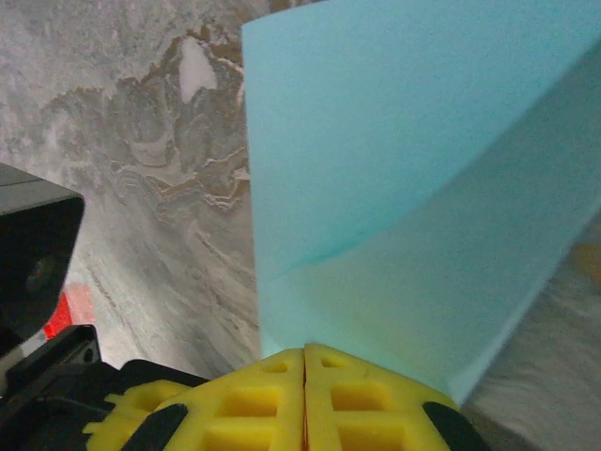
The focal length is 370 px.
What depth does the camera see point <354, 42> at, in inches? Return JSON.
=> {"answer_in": 2.7}
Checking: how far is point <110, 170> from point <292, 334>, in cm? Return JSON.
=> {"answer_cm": 14.3}
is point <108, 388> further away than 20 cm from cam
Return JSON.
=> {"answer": false}
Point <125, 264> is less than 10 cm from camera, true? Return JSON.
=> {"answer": false}
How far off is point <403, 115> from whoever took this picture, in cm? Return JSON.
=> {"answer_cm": 6.3}
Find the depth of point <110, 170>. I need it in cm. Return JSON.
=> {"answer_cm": 18.8}
